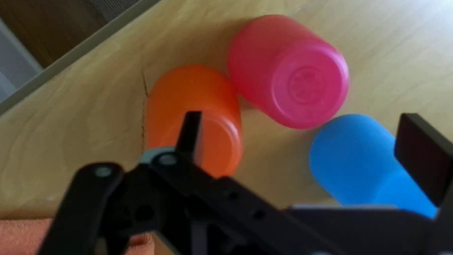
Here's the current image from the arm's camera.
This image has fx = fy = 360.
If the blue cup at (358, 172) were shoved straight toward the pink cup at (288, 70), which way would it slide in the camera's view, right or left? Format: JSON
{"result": "left"}
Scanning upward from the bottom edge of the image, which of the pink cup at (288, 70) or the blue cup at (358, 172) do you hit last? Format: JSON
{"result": "the pink cup"}
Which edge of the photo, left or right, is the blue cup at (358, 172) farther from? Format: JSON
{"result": "left"}
